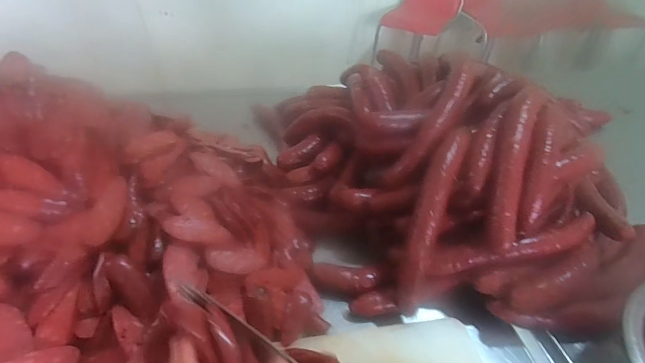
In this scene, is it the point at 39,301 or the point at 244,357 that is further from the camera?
the point at 39,301

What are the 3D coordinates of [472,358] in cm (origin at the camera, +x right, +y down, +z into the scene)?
(18.5, 21.9, 43.5)

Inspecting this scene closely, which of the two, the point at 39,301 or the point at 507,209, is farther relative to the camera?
the point at 507,209

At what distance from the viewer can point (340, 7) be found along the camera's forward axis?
2.317 meters

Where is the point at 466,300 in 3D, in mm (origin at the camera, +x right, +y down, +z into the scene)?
(214, 176, 523)

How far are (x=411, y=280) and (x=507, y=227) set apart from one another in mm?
143

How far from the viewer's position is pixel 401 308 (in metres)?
0.482

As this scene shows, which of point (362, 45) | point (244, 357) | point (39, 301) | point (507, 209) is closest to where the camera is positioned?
point (244, 357)

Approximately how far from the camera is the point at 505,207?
466 millimetres

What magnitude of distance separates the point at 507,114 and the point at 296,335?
17.02 inches

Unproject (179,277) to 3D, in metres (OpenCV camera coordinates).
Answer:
(-0.178, 0.119, 0.437)

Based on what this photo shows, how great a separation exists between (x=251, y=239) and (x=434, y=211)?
26.1 cm

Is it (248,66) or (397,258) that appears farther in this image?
(248,66)

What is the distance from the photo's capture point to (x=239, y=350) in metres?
0.312

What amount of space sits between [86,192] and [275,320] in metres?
0.289

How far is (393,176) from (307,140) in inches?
9.17

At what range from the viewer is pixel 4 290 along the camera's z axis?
0.388 m

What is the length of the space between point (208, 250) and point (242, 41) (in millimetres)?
2358

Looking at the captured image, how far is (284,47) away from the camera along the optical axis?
99.63 inches

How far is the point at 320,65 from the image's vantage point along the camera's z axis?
2.548 metres

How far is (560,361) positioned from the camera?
456 millimetres

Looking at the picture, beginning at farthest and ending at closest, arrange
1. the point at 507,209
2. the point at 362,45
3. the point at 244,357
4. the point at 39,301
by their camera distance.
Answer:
the point at 362,45
the point at 507,209
the point at 39,301
the point at 244,357

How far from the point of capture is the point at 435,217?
0.467m
